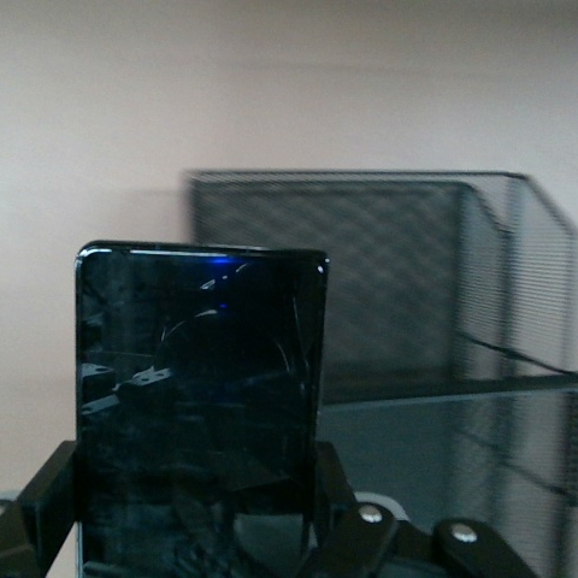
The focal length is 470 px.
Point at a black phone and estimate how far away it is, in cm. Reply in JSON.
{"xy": [199, 337], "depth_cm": 13.6}
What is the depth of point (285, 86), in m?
0.37
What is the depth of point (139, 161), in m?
0.37
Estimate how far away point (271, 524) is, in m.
0.14
